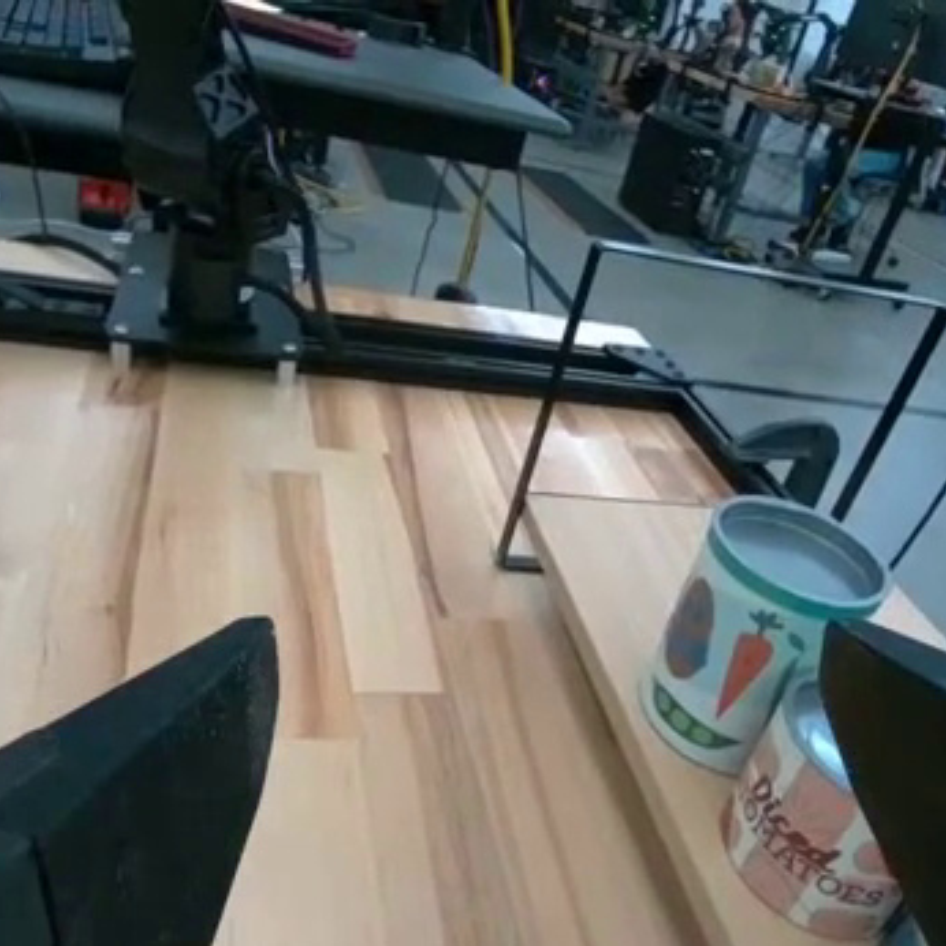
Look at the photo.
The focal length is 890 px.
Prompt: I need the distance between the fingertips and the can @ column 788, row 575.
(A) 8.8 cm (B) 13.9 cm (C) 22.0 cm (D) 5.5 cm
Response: (C) 22.0 cm

